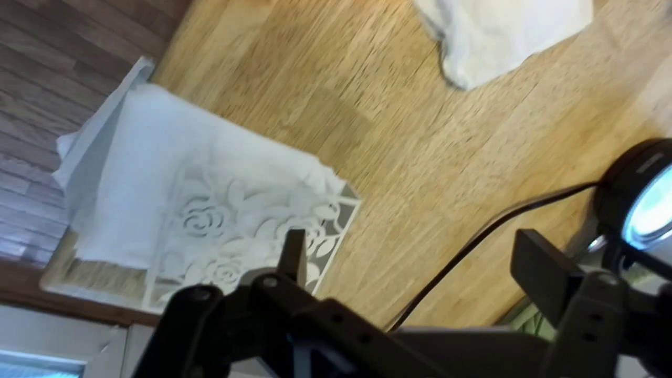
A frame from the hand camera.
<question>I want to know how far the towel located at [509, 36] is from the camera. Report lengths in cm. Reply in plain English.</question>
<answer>The towel located at [509, 36] has a depth from the camera of 35 centimeters.</answer>
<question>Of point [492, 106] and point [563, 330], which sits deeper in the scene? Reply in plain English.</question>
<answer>Seen from the camera, of point [492, 106] and point [563, 330] the further one is point [492, 106].</answer>
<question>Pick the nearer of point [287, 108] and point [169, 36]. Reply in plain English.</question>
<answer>Of point [287, 108] and point [169, 36], the one in front from the camera's view is point [287, 108].</answer>
